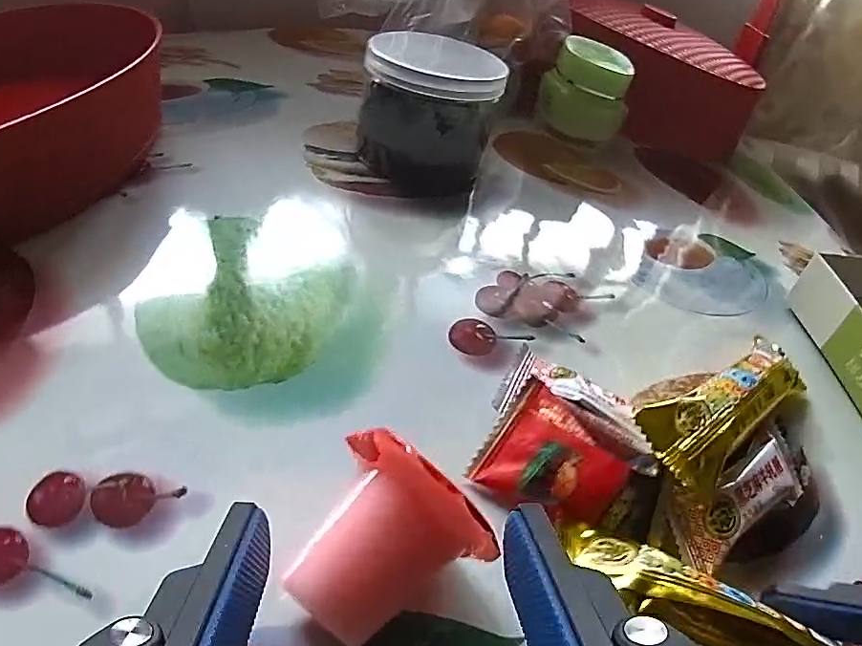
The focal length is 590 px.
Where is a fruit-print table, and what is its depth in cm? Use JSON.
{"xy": [289, 226], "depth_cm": 24.0}
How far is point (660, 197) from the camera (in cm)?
32.3
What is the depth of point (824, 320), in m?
0.246
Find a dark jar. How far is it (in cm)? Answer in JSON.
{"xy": [429, 110], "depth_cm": 25.2}
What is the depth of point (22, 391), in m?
0.167
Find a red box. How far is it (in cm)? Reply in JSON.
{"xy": [661, 53], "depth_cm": 32.9}
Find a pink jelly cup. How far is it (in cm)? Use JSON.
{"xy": [375, 549], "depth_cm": 12.1}
